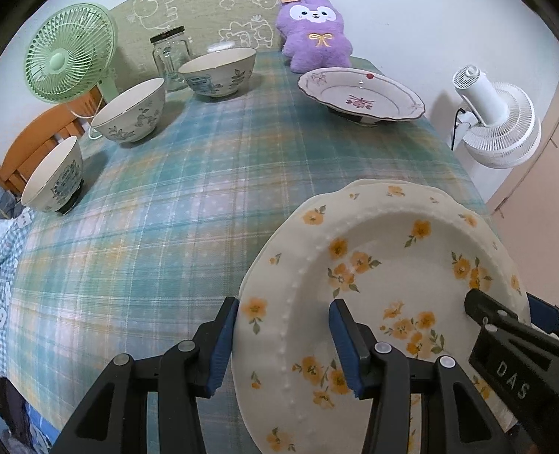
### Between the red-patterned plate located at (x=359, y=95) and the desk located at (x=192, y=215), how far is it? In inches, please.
Around 11.5 in

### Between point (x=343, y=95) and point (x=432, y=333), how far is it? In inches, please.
Around 12.6 in

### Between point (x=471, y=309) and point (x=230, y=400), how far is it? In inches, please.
Around 6.8 in

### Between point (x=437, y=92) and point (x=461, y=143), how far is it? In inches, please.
Around 7.3 in

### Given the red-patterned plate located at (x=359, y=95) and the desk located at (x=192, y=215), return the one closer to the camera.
The desk

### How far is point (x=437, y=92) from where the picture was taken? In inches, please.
Around 19.2 in

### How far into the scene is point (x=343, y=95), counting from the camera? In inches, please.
Around 11.4 in

